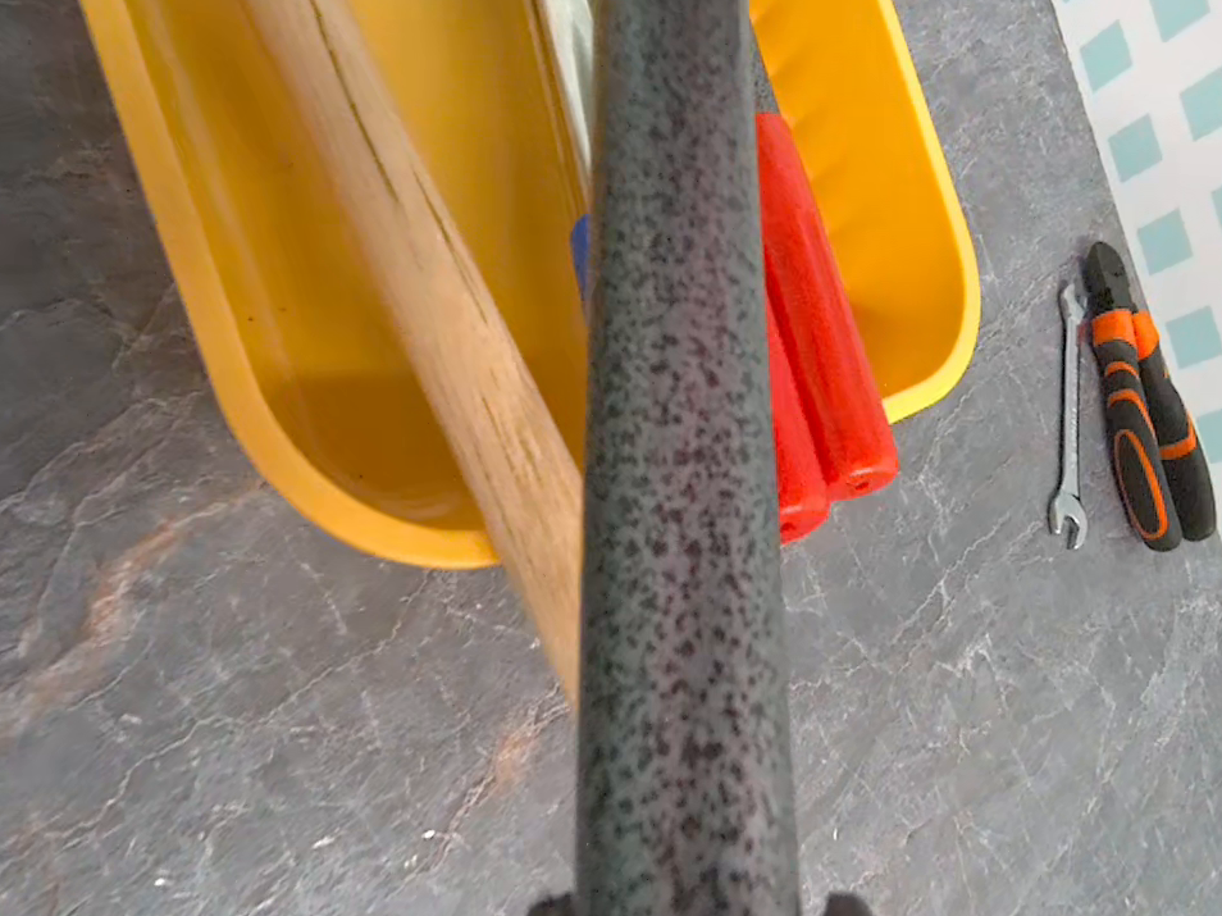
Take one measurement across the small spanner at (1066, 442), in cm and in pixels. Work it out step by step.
Real size: about 13.6 cm
Edges: (1066, 543), (1068, 278)
Size in the image = sqrt((1068 - 1066)^2 + (543 - 278)^2) = 265 px
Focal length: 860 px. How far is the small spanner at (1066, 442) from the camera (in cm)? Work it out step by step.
Distance from the camera = focal length * real size / size in the image = 860 * 13.6 / 265 = 44.1 cm
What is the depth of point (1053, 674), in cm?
39.8
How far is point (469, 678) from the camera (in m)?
0.26
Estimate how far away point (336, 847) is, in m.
0.23
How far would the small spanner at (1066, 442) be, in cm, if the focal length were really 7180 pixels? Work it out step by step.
Distance from the camera = focal length * real size / size in the image = 7180 * 13.6 / 265 = 368.5 cm
